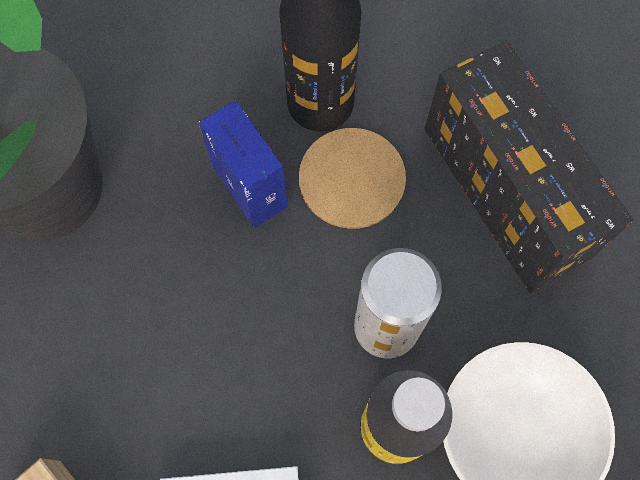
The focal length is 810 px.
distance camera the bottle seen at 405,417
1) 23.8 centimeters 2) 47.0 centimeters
2
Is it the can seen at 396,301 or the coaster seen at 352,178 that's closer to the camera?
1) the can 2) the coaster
1
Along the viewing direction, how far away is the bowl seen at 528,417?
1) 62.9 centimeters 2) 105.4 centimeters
1
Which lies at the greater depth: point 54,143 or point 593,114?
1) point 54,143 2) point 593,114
2
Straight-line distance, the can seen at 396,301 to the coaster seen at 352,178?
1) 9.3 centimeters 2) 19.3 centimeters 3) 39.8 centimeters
2
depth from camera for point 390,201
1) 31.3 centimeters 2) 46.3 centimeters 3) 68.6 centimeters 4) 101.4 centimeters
3
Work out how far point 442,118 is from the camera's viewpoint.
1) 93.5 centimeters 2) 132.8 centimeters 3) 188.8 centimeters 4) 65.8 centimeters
4
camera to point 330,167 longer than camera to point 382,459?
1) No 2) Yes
2
